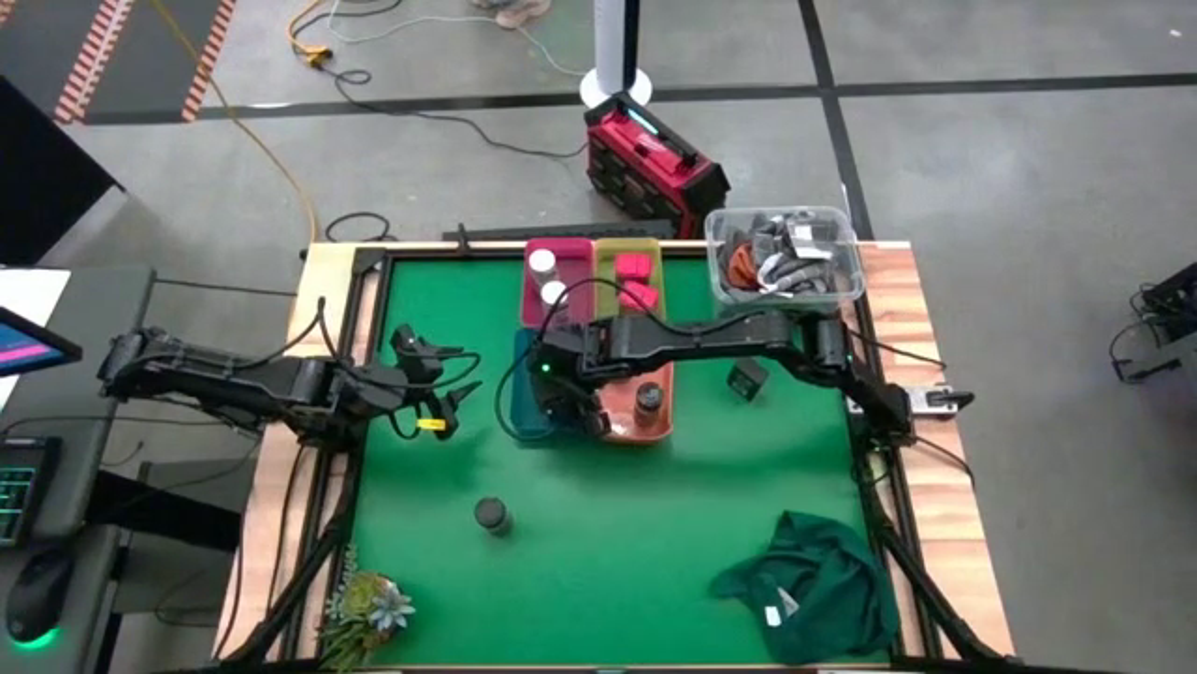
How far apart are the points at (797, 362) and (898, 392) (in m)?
0.297
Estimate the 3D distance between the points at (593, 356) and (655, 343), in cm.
8.7
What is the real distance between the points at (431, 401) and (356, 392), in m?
0.152
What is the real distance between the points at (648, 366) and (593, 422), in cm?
17.2
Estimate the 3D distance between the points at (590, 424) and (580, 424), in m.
0.015
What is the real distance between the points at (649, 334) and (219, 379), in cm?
55.1
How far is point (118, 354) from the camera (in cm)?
78.4
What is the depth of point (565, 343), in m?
0.774
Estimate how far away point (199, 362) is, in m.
0.760
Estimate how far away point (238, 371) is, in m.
0.768
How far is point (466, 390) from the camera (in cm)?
91.0
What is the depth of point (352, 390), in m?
0.750
